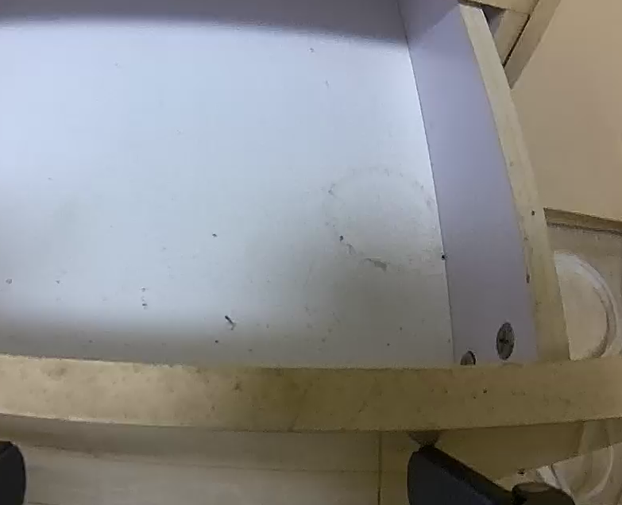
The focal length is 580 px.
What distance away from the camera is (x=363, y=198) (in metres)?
0.272

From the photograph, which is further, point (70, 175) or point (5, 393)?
point (70, 175)

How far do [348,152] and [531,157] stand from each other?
0.339ft

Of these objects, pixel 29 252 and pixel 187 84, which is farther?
pixel 187 84

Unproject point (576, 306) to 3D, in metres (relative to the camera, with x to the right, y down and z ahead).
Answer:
(0.191, 0.034, 0.392)

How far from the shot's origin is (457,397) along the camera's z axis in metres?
0.120

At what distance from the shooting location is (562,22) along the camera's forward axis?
0.726 feet

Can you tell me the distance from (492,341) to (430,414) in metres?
0.102

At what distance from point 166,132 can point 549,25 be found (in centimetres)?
18.1

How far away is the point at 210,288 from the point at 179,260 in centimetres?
1.8

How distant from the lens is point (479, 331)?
222 mm

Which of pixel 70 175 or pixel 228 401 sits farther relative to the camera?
pixel 70 175

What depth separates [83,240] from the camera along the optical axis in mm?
238

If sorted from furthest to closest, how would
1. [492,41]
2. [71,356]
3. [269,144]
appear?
1. [269,144]
2. [492,41]
3. [71,356]

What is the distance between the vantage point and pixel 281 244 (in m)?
0.253

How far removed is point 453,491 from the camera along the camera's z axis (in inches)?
4.26

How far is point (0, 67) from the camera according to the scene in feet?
0.902

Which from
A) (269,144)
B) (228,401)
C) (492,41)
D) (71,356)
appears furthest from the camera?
(269,144)

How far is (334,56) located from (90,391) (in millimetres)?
246

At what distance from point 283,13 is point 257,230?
148 millimetres

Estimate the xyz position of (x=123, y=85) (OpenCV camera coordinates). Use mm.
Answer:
(-92, -86, 281)

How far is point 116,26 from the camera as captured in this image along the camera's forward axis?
0.984 feet

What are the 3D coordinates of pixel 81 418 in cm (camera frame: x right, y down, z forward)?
(-4.9, 3.5, 11.6)
